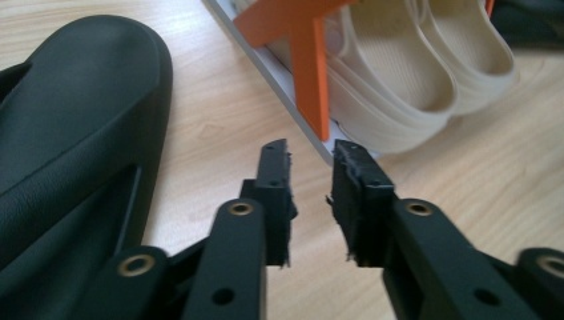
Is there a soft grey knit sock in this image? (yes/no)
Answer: No
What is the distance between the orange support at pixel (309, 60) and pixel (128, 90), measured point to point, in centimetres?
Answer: 12
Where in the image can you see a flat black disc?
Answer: Not in the image
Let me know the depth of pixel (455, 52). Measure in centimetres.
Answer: 23
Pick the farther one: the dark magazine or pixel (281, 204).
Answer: Can't see any dark magazine
